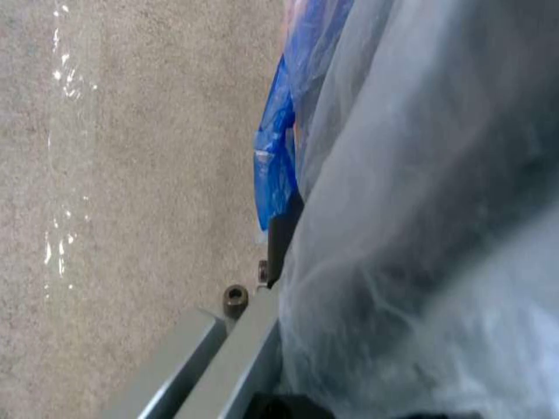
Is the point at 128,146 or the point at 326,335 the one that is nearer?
the point at 326,335

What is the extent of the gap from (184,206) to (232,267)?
8.5 cm

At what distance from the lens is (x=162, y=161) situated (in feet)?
1.08

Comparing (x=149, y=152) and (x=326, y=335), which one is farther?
(x=149, y=152)

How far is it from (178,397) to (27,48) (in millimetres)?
346

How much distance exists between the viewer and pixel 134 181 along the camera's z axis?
0.33 meters

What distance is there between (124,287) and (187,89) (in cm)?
19.1

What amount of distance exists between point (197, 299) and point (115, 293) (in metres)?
0.10

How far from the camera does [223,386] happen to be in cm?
6.8

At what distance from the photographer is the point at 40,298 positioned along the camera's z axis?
0.31 meters

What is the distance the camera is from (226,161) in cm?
35.0

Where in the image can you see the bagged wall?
[419, 221]

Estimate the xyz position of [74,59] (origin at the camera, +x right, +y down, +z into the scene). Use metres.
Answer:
(-0.213, -0.117, 0.293)

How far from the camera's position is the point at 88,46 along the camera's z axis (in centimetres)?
29.5

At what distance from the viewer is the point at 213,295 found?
36.9cm

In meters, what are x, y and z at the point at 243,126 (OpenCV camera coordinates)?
(-0.044, -0.076, 0.350)

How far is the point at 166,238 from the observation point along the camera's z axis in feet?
1.12
